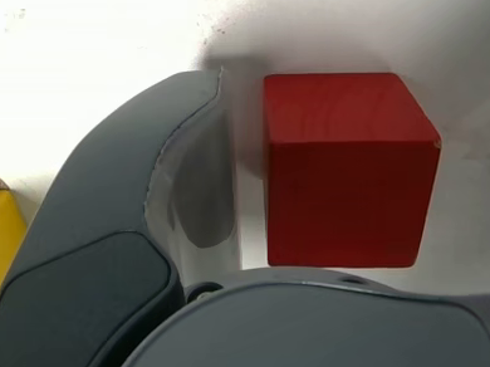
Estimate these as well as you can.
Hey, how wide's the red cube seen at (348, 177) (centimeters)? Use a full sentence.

To fit around the red cube seen at (348, 177), the fingers should spread 4.0 centimeters.

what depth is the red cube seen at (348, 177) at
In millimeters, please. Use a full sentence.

The depth of the red cube seen at (348, 177) is 119 millimeters.

